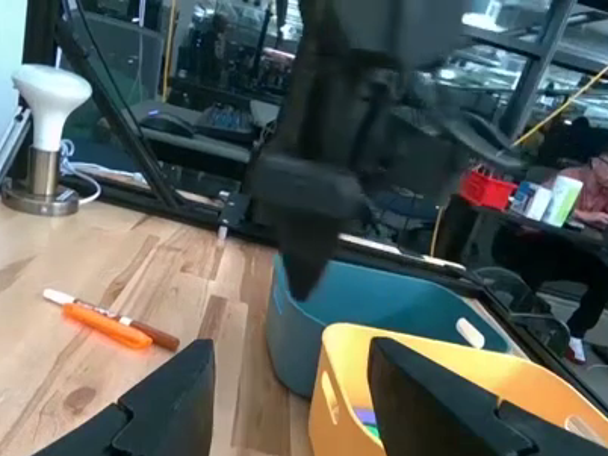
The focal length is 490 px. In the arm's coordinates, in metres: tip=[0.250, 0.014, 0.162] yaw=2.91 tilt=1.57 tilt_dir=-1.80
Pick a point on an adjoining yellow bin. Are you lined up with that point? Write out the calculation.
Adjoining yellow bin: at (511, 377)
Going straight down, the gripper lands: below the image
Offset right in the image ≈ 0.234 m
Offset up in the image ≈ 0.243 m
Image right, in the arm's axes = (cos(yaw), sin(yaw)) = (cos(2.91), sin(2.91)) = (-0.973, 0.230)
Image up, in the arm's axes = (-sin(yaw), cos(yaw)) = (-0.230, -0.973)
Move = offset right × image right + offset up × image up = 0.234 × (-0.973, 0.230) + 0.243 × (-0.230, -0.973) = (-0.284, -0.183) m
Target = tip + move = (0.250, 0.014) + (-0.284, -0.183) = (-0.034, -0.169) m
Distance to move = √((-0.284)² + (-0.183)²) = 0.338 m
Lined up (within 0.02 m)? 0.338 ≥ 0.02, so no
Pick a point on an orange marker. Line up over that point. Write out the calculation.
Orange marker: at (76, 311)
Going straight down, the gripper lands: below the image
Offset right in the image ≈ -0.125 m
Offset up in the image ≈ 0.299 m
Image right, in the arm's axes = (cos(yaw), sin(yaw)) = (cos(2.91), sin(2.91)) = (-0.973, 0.230)
Image up, in the arm's axes = (-sin(yaw), cos(yaw)) = (-0.230, -0.973)
Move = offset right × image right + offset up × image up = -0.125 × (-0.973, 0.230) + 0.299 × (-0.230, -0.973) = (0.053, -0.320) m
Target = tip + move = (0.250, 0.014) + (0.053, -0.320) = (0.303, -0.306) m
Distance to move = √(0.053² + (-0.320)²) = 0.324 m
Already lined up (within 0.02 m)? 0.324 ≥ 0.02, so no
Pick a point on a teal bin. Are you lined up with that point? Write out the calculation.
Teal bin: at (365, 296)
Going straight down, the gripper lands: below the image
Offset right in the image ≈ 0.147 m
Offset up in the image ≈ 0.382 m
Image right, in the arm's axes = (cos(yaw), sin(yaw)) = (cos(2.91), sin(2.91)) = (-0.973, 0.230)
Image up, in the arm's axes = (-sin(yaw), cos(yaw)) = (-0.230, -0.973)
Move = offset right × image right + offset up × image up = 0.147 × (-0.973, 0.230) + 0.382 × (-0.230, -0.973) = (-0.231, -0.338) m
Target = tip + move = (0.250, 0.014) + (-0.231, -0.338) = (0.019, -0.324) m
Distance to move = √((-0.231)² + (-0.338)²) = 0.409 m
Lined up (within 0.02 m)? 0.409 ≥ 0.02, so no
